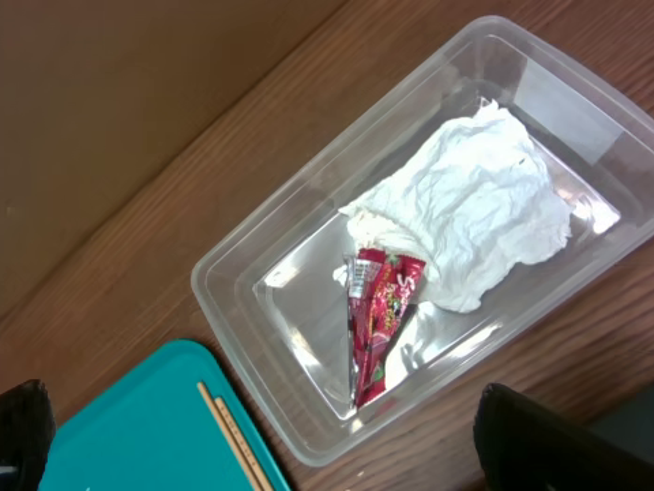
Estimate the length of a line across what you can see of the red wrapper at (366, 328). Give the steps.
True size: about 10.8 cm
Endpoints: (351, 377), (391, 256)
Apparent size = sqrt((391 - 351)^2 + (377 - 256)^2) = 127 px
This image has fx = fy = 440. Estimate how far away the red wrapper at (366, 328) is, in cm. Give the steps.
Distance = focal length * true size / apparent size = 440 * 10.8 / 127 = 37.4 cm
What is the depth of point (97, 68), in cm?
39.5
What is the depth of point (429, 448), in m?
0.376
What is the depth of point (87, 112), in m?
0.425
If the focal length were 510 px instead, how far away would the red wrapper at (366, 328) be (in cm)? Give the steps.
Distance = focal length * true size / apparent size = 510 * 10.8 / 127 = 43.4 cm
